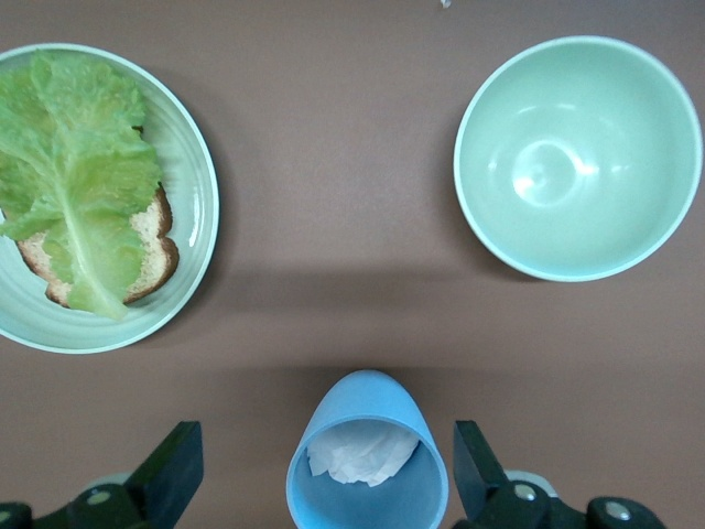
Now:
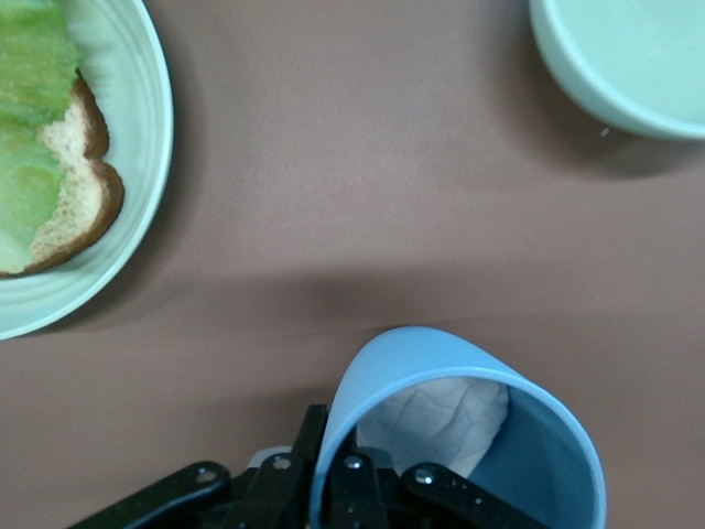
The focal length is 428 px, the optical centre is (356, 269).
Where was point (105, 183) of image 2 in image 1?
[169, 255]
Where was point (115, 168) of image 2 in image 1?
[174, 241]
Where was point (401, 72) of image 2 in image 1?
[375, 191]
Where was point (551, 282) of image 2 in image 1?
[467, 343]
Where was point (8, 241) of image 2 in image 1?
[115, 300]
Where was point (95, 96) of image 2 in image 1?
[166, 193]
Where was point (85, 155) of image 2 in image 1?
[157, 236]
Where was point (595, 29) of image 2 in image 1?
[505, 179]
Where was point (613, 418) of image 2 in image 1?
[504, 440]
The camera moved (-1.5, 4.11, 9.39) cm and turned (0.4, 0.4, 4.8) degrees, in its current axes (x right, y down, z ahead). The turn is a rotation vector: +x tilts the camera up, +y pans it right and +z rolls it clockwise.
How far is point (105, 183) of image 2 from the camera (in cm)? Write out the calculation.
Match in image 1: (169, 255)
Lens distortion: small
Corrected for the turn = (169, 255) rotated by (-0.4, -0.4, -4.8) degrees = (165, 274)
Disparity in y = 274 − 183 = 91 px
Pixels from centre = 274 − 269 = 5 px
Depth = (focal length × move down − pixels from centre × move ahead) ÷ disparity = (428 × 4.11 − 5 × 9.39) ÷ 91 = (1759.08 − 46.95) ÷ 91 = 1712.13 ÷ 91 = 18.8 cm
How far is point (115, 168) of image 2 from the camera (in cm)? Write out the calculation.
Match in image 1: (174, 241)
Lens distortion: small
Corrected for the turn = (174, 241) rotated by (-0.4, -0.4, -4.8) degrees = (169, 259)
Disparity in y = 259 − 168 = 91 px
Pixels from centre = 259 − 269 = -10 px
Depth = (focal length × move down − pixels from centre × move ahead) ÷ disparity = (428 × 4.11 − (-10) × 9.39) ÷ 91 = (1759.08 − (-93.9)) ÷ 91 = 1852.98 ÷ 91 = 20.4 cm
